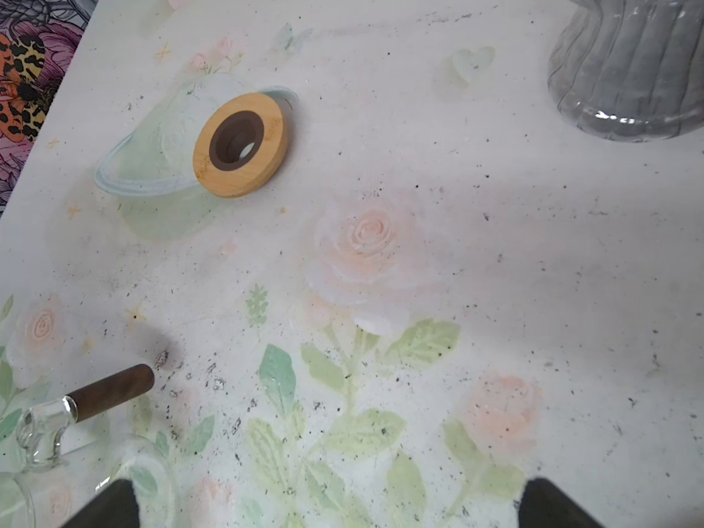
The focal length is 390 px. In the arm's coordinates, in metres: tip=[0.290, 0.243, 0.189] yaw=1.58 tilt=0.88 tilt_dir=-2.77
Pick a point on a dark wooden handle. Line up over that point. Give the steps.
Dark wooden handle: at (111, 391)
Where the gripper would land: (437, 452)
Offset right in the picture ≈ -0.221 m
Offset up in the picture ≈ 0.039 m
Picture right, in the arm's axes = (cos(yaw), sin(yaw)) = (cos(1.58), sin(1.58)) = (-0.009, 1.000)
Picture up, in the arm's axes = (-sin(yaw), cos(yaw)) = (-1.000, -0.009)
Move = offset right × picture right + offset up × picture up = -0.221 × (-0.009, 1.000) + 0.039 × (-1.000, -0.009) = (-0.037, -0.221) m
Goal = tip + move = (0.290, 0.243) + (-0.037, -0.221) = (0.253, 0.022) m
Distance to move = √((-0.037)² + (-0.221)²) = 0.224 m
Lined up before the move (within 0.02 m)? 0.224 ≥ 0.02, so no
